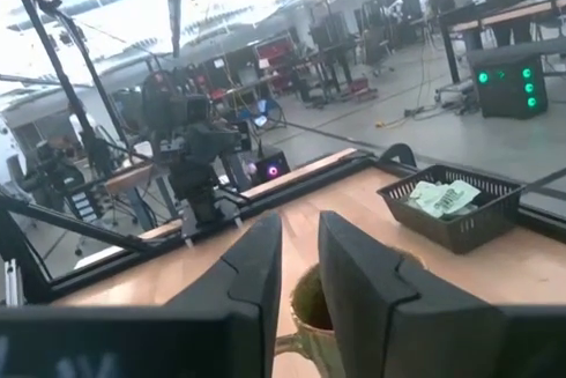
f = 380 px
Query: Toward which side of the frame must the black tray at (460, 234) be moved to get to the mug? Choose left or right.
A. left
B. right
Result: A
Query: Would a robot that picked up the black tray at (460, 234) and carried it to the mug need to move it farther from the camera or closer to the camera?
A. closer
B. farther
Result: A
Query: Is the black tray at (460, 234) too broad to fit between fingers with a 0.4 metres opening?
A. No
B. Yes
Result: A
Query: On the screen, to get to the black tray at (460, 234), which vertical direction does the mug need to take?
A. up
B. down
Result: A
